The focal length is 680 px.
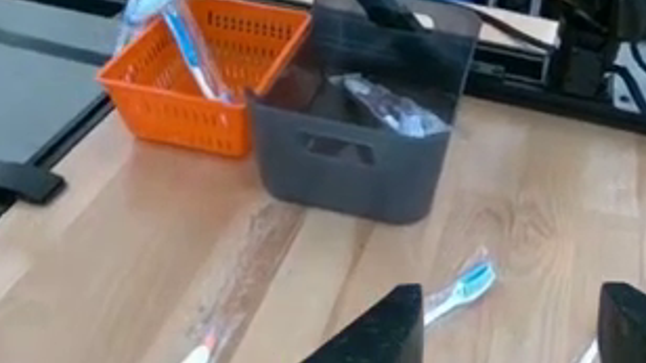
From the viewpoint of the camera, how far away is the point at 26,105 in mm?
2046

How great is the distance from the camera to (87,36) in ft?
7.78

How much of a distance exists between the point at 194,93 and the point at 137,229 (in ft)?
0.52

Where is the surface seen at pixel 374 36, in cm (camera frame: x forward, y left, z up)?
(59.5, -4.7, 12.6)

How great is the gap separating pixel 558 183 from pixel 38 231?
36.6 cm

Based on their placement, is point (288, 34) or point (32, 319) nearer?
point (32, 319)

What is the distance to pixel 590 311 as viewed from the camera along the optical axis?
41.3 centimetres

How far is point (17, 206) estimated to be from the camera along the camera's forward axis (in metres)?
0.49

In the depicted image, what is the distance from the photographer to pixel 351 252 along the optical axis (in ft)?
1.50

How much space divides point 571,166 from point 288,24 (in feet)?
0.88

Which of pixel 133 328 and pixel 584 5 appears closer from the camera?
pixel 133 328

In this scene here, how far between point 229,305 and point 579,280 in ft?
0.74

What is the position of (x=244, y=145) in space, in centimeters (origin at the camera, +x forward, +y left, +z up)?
(51.8, 5.5, 2.6)

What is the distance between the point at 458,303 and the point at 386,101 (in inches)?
6.25

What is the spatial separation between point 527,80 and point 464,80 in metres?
0.07

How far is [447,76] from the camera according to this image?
0.59 meters

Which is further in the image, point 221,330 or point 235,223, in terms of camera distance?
point 235,223

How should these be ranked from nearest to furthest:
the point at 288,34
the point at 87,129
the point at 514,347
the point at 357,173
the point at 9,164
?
the point at 514,347
the point at 357,173
the point at 9,164
the point at 87,129
the point at 288,34

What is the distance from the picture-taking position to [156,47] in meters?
0.57

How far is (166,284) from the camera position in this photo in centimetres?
43.4

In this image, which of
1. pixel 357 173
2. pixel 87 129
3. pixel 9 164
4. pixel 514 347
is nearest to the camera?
pixel 514 347

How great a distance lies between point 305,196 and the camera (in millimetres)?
482

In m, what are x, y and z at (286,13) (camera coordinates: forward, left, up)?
(0.594, 0.028, 0.142)
